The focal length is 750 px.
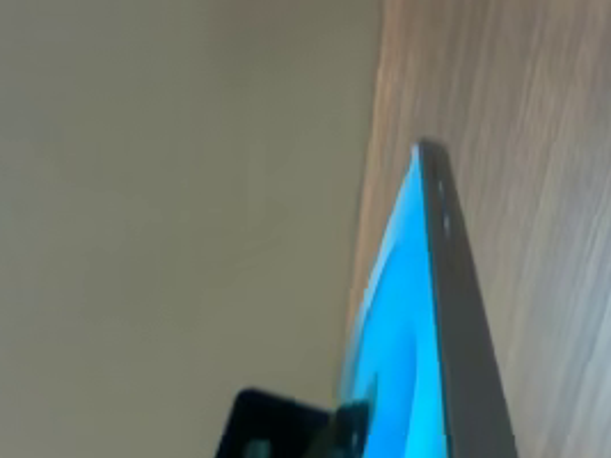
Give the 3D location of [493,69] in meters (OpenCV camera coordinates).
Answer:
(0.121, -0.101, 0.471)

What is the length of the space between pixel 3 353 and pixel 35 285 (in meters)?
0.06

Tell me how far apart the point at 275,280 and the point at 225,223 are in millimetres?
87

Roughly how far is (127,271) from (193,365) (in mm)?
128

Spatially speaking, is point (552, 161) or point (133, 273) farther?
point (133, 273)

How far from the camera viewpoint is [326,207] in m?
0.62

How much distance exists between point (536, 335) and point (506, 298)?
34mm

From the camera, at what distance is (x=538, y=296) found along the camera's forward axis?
48.9 cm

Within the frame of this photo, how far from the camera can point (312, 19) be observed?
0.51m

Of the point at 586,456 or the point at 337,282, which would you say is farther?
the point at 337,282

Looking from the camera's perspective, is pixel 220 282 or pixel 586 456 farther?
pixel 220 282

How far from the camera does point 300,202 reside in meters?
0.60

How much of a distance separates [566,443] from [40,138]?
39.6 cm

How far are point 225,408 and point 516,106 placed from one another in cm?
38.3

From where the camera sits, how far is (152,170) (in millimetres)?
502

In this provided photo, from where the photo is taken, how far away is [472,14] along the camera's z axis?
18.61 inches

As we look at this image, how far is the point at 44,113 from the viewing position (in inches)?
17.36

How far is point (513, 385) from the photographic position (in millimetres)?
533

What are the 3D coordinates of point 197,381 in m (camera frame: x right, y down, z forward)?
(-0.091, 0.130, 0.638)

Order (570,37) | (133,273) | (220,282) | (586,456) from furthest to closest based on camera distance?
(220,282)
(133,273)
(586,456)
(570,37)

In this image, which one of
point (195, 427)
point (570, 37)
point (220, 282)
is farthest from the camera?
point (195, 427)

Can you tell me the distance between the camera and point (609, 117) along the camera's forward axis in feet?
1.33

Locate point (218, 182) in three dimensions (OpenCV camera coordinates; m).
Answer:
(-0.061, -0.033, 0.540)
